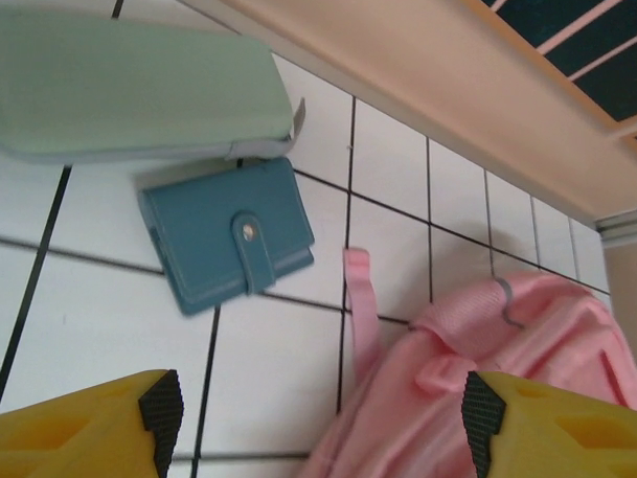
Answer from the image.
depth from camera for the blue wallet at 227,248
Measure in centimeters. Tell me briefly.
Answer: Somewhere near 25.6 centimetres.
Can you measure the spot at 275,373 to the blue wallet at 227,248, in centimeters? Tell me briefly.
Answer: 8.9 centimetres or so.
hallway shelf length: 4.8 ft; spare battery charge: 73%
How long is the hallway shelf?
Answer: The hallway shelf is 4.8 ft long.
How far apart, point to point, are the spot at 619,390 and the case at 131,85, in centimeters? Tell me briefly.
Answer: Estimated: 44.3 centimetres.
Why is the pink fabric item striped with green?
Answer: It isn't striped with green; the fabric item looks plain pink.
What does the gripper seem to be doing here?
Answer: It seems to be getting ready to pick up or move one of the items lying on the tiles, though nothing is held yet.
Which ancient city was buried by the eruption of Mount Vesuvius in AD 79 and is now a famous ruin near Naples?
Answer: Pompeii was buried by that eruption.
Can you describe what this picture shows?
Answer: A gripper with yellow fingers is over a white tiled surface with a blue-teal wallet, a pale green case and a bundle of pink fabric.
